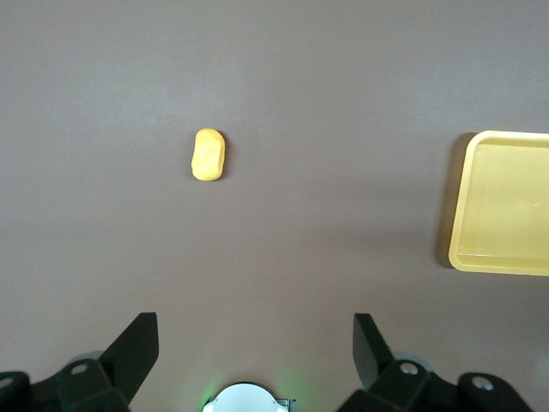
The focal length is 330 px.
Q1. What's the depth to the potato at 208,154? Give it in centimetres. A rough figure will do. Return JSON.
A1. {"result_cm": 58}

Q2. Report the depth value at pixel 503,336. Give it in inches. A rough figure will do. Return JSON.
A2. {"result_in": 26}

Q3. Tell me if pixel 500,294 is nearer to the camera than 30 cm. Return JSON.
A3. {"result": false}

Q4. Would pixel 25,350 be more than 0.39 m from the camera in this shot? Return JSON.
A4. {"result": true}

